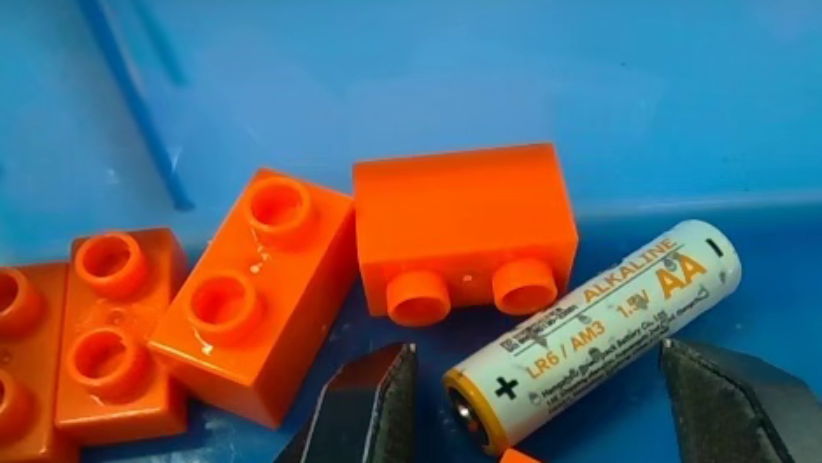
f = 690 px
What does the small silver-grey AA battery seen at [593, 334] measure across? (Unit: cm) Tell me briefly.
Roughly 1.3 cm.
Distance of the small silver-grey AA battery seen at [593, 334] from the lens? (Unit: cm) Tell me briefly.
It's about 10.0 cm away.
